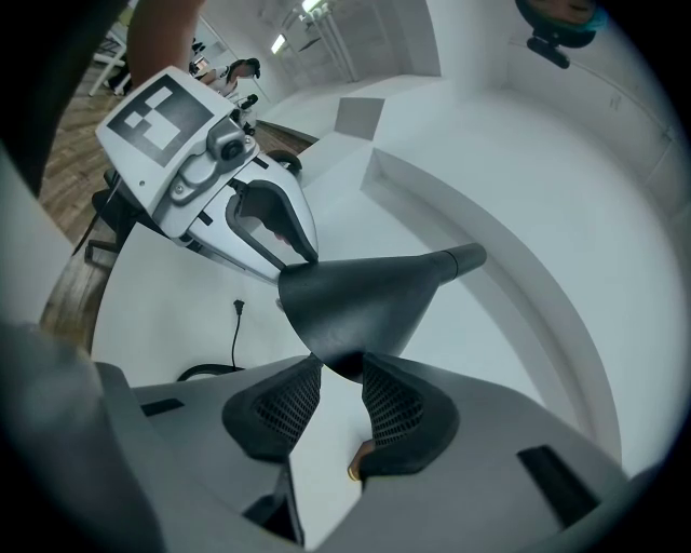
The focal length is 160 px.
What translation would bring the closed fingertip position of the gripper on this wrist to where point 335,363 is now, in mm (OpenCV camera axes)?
(-1, 13, 6)

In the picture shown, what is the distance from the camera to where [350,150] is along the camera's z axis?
0.65 meters

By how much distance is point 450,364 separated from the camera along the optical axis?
1.351 ft

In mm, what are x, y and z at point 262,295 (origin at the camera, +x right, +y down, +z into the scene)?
(-278, 68, 511)

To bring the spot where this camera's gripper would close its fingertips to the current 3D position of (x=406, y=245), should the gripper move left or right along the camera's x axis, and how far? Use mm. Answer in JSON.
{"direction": "right", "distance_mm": 240}

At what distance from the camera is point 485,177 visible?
402 millimetres

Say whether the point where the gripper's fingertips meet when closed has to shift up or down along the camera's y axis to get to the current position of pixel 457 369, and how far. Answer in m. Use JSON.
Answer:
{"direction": "down", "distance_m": 0.236}

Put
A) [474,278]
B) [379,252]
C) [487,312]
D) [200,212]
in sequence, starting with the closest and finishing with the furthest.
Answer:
[200,212] < [487,312] < [474,278] < [379,252]

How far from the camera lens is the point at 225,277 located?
41.3 cm

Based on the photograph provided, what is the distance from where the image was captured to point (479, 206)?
38.4cm

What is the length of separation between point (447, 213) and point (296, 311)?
673 mm

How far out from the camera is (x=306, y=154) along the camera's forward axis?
78.9 centimetres

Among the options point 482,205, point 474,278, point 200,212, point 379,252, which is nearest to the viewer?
point 200,212

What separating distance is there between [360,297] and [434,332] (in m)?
0.46

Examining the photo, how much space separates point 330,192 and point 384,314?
2.452ft

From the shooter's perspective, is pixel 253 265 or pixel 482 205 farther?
pixel 482 205

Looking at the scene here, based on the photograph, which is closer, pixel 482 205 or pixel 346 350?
pixel 346 350

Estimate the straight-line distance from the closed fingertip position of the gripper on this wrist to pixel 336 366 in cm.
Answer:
1.7

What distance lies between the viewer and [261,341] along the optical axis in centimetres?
40.1

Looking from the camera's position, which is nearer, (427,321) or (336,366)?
(336,366)

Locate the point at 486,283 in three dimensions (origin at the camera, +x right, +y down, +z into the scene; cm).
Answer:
(47.3, 2.8, 44.9)

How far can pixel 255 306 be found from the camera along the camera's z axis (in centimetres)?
45.3

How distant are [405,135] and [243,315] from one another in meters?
0.97

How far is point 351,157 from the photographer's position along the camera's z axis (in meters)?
0.64

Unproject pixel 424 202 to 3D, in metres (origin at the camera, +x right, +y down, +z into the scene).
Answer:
(0.343, -0.315, 0.633)

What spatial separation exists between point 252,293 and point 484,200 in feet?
2.55

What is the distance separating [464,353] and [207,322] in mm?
700
